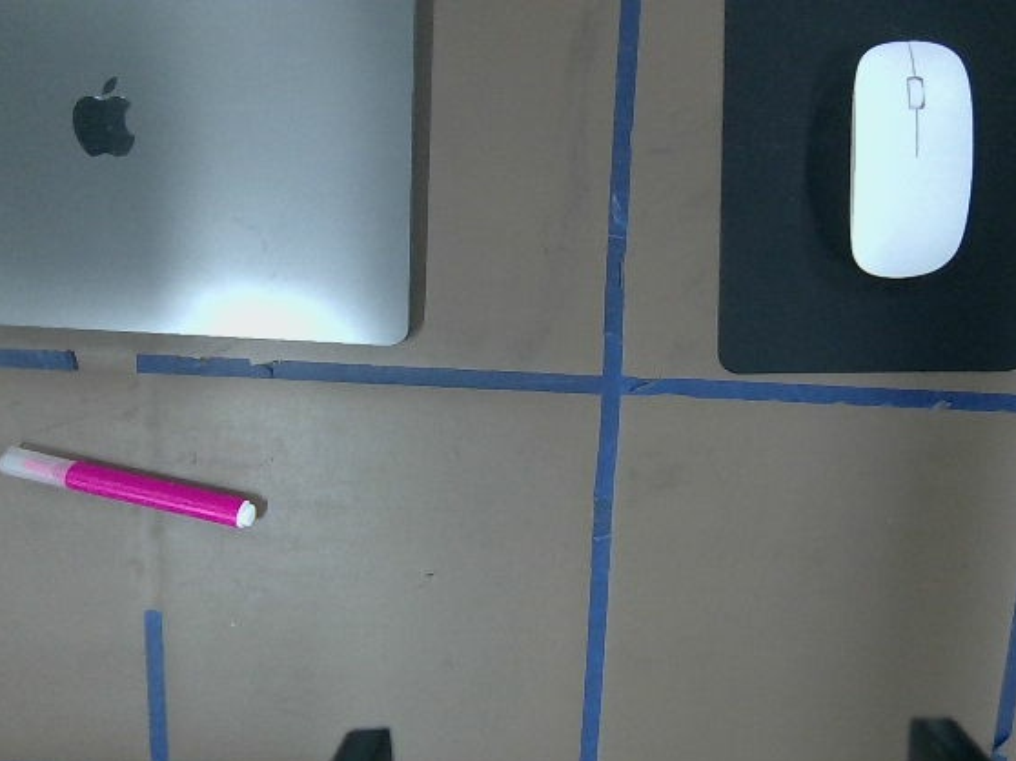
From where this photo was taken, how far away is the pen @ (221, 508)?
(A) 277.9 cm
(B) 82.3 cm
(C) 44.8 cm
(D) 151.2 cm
C
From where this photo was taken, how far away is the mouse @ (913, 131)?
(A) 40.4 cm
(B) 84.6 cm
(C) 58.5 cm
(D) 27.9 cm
A
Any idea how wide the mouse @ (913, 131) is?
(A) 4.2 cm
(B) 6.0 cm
B
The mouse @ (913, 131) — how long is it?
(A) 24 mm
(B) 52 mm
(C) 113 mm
C
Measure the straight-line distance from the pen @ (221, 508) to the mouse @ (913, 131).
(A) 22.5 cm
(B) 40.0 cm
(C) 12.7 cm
B
